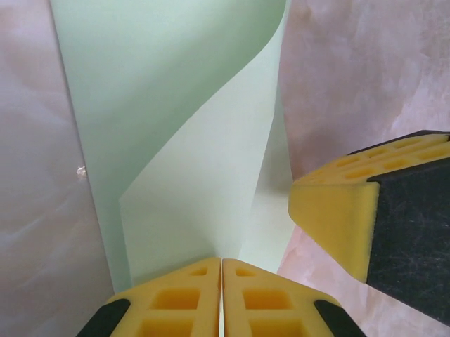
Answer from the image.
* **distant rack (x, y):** not in frame
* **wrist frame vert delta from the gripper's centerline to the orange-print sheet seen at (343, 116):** not in this picture
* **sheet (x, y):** (183, 140)
